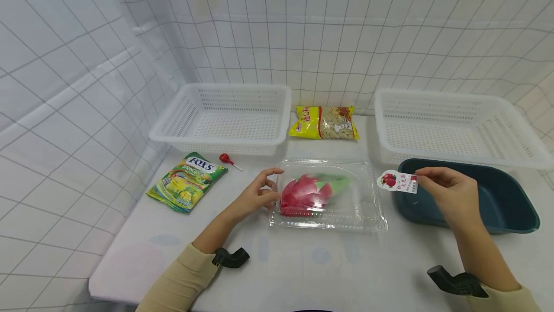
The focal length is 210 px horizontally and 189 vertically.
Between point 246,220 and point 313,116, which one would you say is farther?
point 313,116

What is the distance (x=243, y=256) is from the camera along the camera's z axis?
1.270ft

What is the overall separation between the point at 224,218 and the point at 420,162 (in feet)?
1.523

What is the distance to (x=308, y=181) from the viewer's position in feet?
1.428

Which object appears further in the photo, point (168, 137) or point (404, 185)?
point (168, 137)

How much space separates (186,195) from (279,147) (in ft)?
0.898

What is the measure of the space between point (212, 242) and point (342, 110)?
0.519 m

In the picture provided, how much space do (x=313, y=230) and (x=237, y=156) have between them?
11.64 inches

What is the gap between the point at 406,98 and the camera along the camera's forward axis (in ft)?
2.017

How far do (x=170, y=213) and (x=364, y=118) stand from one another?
0.626 m

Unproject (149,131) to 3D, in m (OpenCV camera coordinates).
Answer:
(-0.339, -0.070, 0.517)

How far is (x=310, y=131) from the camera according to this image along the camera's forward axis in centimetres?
60.5

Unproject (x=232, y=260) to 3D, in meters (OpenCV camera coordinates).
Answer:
(-0.097, 0.209, 0.377)

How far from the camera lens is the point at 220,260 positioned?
0.377 m

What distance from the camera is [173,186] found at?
0.501 meters

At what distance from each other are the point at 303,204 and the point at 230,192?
0.205m

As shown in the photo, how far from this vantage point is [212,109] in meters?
0.702

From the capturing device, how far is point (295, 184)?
1.422ft

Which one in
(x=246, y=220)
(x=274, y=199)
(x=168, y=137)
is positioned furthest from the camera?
(x=168, y=137)

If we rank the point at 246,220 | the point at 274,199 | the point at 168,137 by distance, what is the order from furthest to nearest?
the point at 168,137, the point at 246,220, the point at 274,199

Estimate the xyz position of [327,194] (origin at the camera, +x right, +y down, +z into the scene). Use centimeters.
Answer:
(8.8, 8.9, 43.7)

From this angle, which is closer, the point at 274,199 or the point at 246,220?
the point at 274,199

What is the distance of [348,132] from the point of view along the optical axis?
60.0cm
